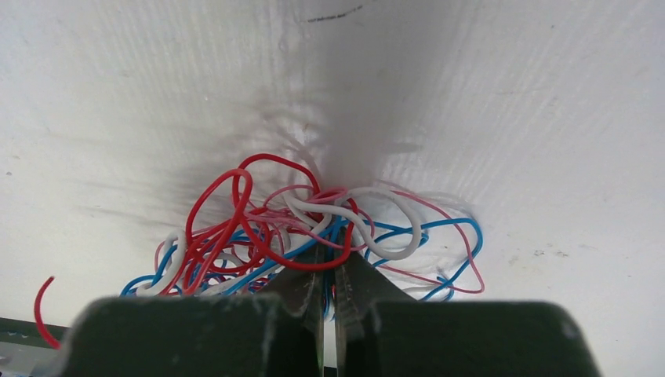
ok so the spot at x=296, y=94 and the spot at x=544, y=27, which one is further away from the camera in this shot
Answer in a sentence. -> Depth comparison of the spot at x=296, y=94 and the spot at x=544, y=27: the farther is the spot at x=296, y=94.
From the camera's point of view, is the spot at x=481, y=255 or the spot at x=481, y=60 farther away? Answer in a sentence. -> Of the spot at x=481, y=60 and the spot at x=481, y=255, the one sitting further away is the spot at x=481, y=255.
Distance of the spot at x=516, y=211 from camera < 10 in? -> Yes.
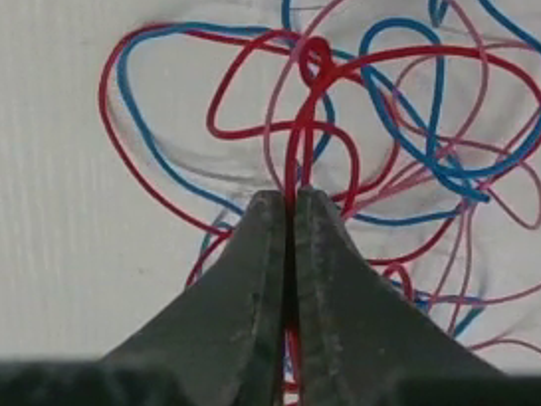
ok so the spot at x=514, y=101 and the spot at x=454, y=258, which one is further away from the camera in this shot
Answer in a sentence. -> Depth comparison of the spot at x=514, y=101 and the spot at x=454, y=258: the farther is the spot at x=454, y=258.
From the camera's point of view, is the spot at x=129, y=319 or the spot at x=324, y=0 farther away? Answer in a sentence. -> Of the spot at x=324, y=0 and the spot at x=129, y=319, the one sitting further away is the spot at x=129, y=319.
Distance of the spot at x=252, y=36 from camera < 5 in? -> No.
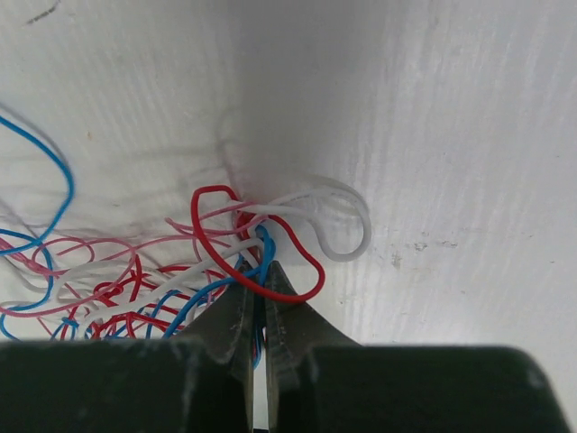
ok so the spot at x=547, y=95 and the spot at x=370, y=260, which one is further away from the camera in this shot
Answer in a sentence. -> Depth comparison of the spot at x=547, y=95 and the spot at x=370, y=260: the farther is the spot at x=370, y=260.
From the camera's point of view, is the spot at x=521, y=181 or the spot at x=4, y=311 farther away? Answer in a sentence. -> Of the spot at x=4, y=311 and the spot at x=521, y=181, the one sitting further away is the spot at x=4, y=311.
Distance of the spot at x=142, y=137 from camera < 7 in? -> Yes.
